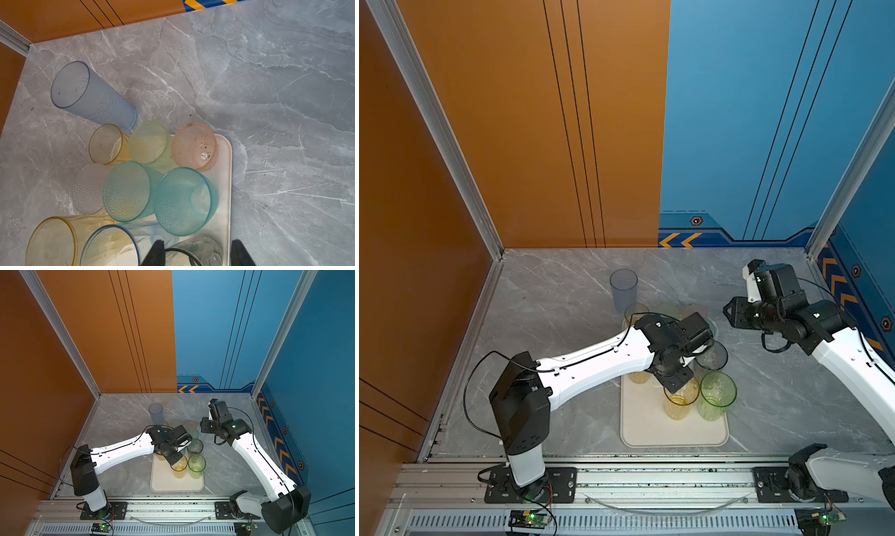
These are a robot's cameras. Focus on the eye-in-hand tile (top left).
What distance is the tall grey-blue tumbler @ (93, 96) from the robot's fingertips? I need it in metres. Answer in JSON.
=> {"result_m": 0.30}
